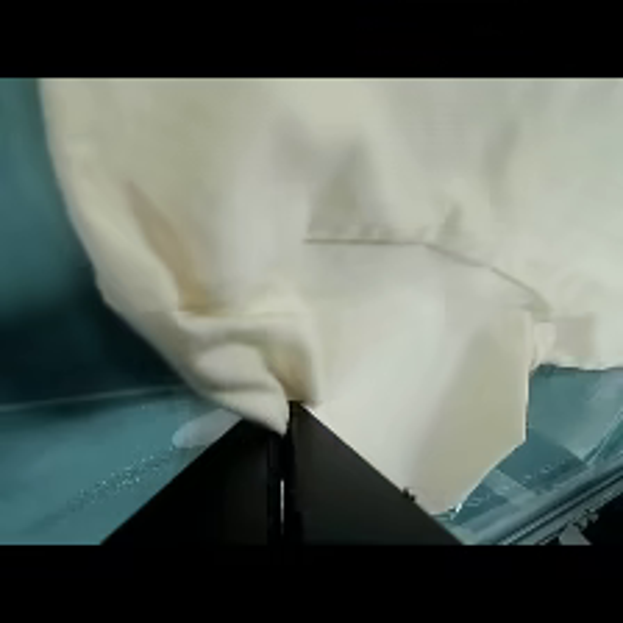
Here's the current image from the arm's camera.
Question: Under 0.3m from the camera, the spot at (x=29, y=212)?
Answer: Yes

